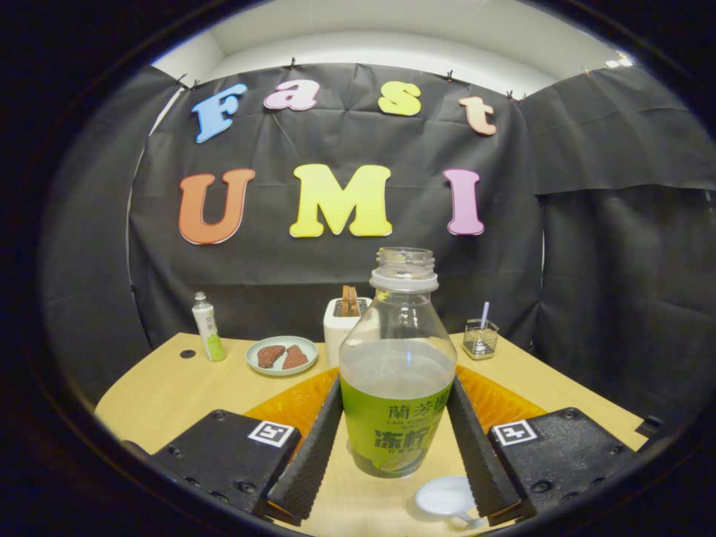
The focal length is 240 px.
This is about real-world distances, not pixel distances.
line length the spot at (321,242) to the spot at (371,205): 221 millimeters
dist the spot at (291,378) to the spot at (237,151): 883 millimeters
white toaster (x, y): (345,324)
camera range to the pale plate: 591 millimeters
